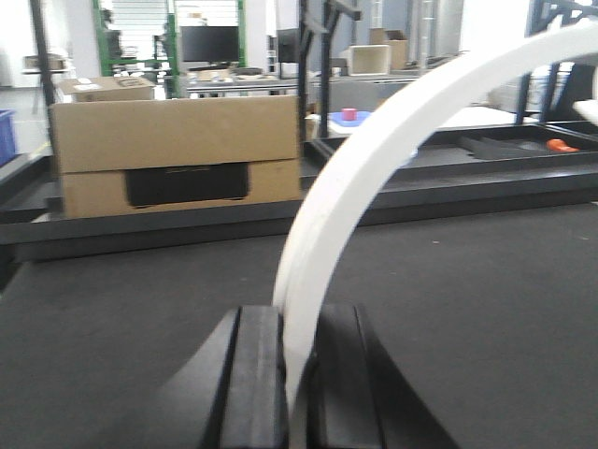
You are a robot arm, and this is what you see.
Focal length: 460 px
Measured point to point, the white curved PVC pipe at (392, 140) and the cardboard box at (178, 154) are 796 mm apart.
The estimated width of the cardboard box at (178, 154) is 205 mm.
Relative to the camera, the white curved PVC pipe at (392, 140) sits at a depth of 91 mm.
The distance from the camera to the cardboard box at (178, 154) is 852 mm.
